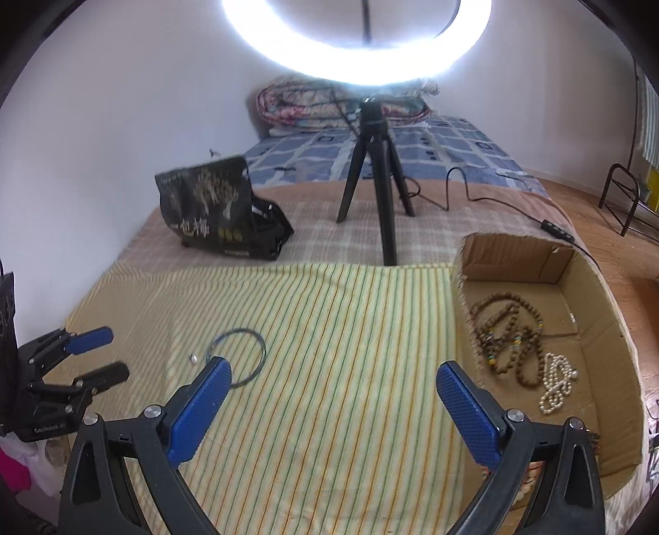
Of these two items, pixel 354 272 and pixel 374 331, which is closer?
pixel 374 331

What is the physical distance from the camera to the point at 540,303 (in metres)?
0.21

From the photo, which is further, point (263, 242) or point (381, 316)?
point (263, 242)

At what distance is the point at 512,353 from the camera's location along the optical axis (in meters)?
0.17

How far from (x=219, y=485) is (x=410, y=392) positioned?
0.602 ft

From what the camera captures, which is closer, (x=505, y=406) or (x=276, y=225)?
(x=505, y=406)

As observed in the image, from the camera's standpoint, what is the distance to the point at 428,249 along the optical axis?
0.31m

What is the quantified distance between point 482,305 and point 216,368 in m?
0.24

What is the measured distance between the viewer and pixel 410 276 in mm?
283

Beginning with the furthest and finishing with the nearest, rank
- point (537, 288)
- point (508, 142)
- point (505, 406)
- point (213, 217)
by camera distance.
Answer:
point (508, 142) → point (213, 217) → point (537, 288) → point (505, 406)

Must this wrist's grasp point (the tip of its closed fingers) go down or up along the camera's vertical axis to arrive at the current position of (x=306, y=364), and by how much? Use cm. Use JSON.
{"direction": "down", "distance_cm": 3.6}

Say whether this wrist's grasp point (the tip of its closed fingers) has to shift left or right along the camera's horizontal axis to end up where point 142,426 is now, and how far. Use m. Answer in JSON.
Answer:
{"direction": "left", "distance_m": 0.060}

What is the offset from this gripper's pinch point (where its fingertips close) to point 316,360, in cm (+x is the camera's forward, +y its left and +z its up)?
(9.8, 1.5, -3.2)

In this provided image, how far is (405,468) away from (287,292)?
217 mm

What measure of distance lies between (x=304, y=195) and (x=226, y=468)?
0.44 metres

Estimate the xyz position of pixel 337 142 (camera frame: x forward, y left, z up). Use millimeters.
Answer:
(757, -19, 486)

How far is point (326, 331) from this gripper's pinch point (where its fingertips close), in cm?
11.9

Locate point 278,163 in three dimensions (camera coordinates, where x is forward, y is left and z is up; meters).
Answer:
(0.669, 0.155, 0.357)

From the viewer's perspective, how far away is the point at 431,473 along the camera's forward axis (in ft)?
0.46

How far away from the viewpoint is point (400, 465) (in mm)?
151

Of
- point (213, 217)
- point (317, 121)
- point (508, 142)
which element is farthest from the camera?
point (508, 142)

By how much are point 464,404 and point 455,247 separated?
27.5cm

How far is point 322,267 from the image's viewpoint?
30.2 cm

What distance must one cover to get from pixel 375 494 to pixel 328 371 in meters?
0.12

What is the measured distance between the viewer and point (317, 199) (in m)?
0.44

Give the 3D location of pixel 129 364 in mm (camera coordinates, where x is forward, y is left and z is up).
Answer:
(241, 262, -102)

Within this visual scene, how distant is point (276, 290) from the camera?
0.29 meters
